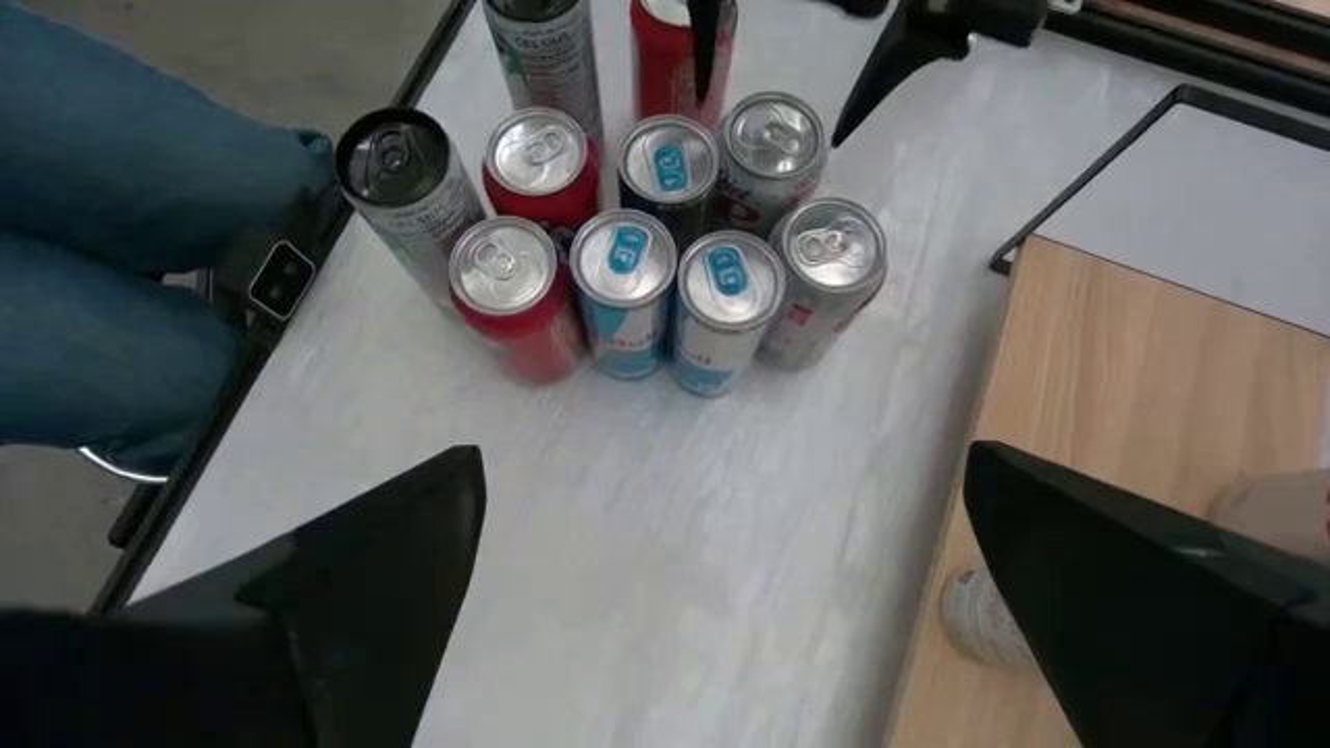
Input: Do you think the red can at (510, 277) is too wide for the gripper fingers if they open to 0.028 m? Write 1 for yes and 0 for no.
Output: 1
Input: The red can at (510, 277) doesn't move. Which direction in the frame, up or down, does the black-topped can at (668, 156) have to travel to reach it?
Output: Down.
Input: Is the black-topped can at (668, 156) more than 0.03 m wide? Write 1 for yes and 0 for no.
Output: 1
